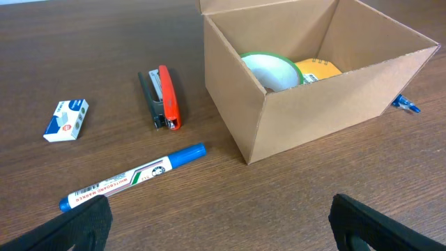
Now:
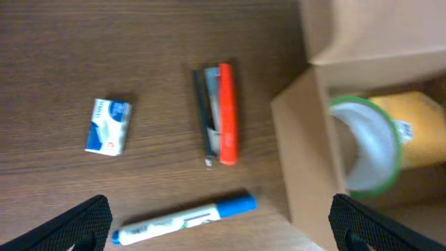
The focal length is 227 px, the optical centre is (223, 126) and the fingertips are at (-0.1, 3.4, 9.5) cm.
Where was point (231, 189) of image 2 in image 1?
[181, 147]
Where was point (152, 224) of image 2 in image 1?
[104, 181]
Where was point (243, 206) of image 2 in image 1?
[194, 152]
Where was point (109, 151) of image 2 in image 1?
[66, 132]
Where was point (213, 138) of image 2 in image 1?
[158, 106]
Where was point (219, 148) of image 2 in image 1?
[163, 110]
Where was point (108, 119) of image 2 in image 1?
[67, 110]
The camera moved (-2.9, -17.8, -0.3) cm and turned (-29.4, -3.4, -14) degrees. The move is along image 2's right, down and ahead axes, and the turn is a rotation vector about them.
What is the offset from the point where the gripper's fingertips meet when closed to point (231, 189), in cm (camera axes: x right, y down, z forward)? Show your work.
Match in image 1: (181, 147)
Lens distortion: small
Without the rotation = (181, 147) rotated by (29.4, 3.4, 14) degrees = (203, 15)
Disparity in y = 15 - 189 = -174 px
Pixels from centre = 15 - 126 = -111 px
Depth = (focal length * move down - pixels from centre * move ahead) / disparity = (227 * (-17.8) - (-111) * (-0.3)) / (-174) = (-4040.6 - 33.3) / (-174) = -4073.9 / (-174) = 23.4 cm
Right of the camera = (x - centre x) * depth / focal length = (231 - 223) * 23.4 / 227 = 0.8 cm
Down from the camera = (y - centre y) * depth / focal length = (189 - 126) * 23.4 / 227 = 6.5 cm
From the fingertips = (right, down, depth) - fingertips = (0.8, 6.5, 23.4) - (-0.1, 3.4, 9.5) = (0.9, 3.1, 13.9) cm
Between the fingers? no
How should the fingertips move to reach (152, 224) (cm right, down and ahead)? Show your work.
Match in image 1: (104, 181)
Lens distortion: small
Without the rotation = (104, 181) rotated by (29.4, 3.4, 14) degrees = (121, 33)
Disparity in y = 33 - 224 = -191 px
Pixels from centre = 33 - 126 = -93 px
Depth = (focal length * move down - pixels from centre * move ahead) / disparity = (227 * (-17.8) - (-93) * (-0.3)) / (-191) = (-4040.6 - 27.9) / (-191) = -4068.5 / (-191) = 21.3 cm
Right of the camera ~ -6.8 cm
Down from the camera ~ 9.3 cm
From the fingertips = (right, down, depth) - fingertips = (-6.8, 9.3, 21.3) - (-0.1, 3.4, 9.5) = (-6.7, 5.9, 11.8) cm
Between the fingers? no
